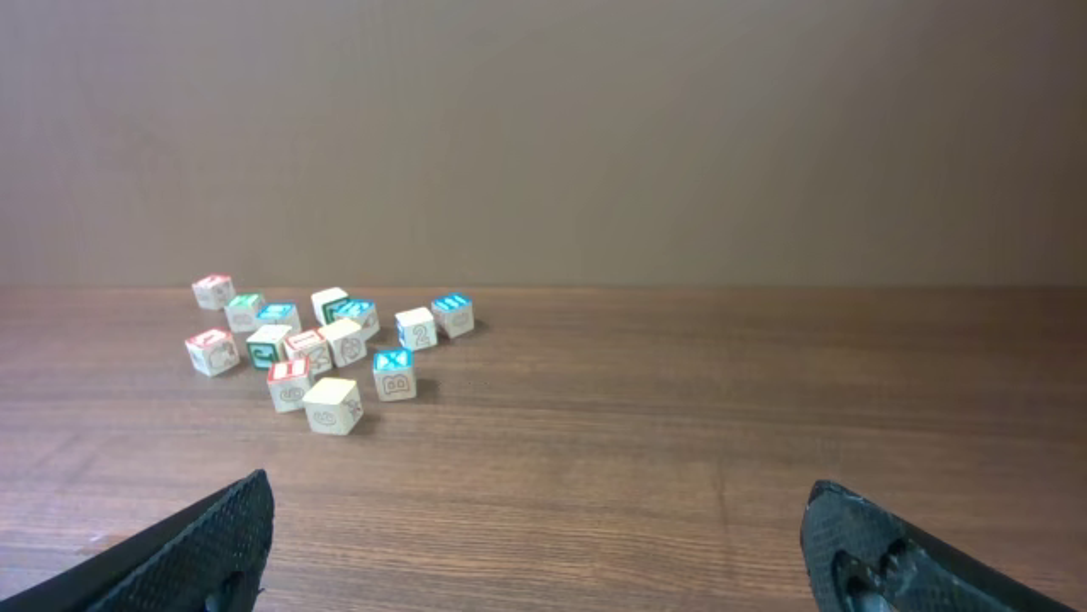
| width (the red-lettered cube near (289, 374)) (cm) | 3.3 |
